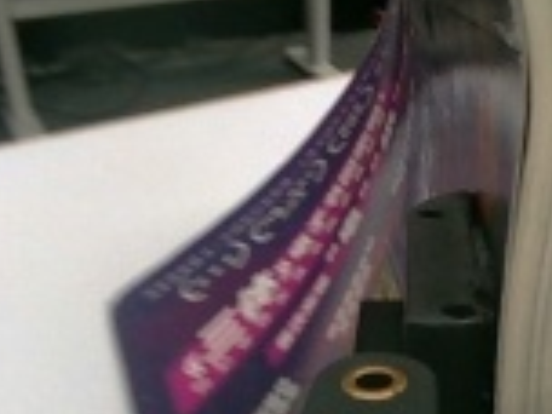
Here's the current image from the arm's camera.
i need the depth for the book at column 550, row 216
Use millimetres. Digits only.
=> 63
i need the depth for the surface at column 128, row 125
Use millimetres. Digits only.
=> 473
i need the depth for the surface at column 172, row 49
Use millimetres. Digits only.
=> 2263
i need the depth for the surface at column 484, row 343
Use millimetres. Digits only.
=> 77
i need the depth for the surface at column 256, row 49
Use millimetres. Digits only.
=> 2263
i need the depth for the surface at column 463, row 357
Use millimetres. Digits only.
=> 77
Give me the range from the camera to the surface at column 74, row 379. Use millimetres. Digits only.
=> 302
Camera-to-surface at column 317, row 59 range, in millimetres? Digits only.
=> 2057
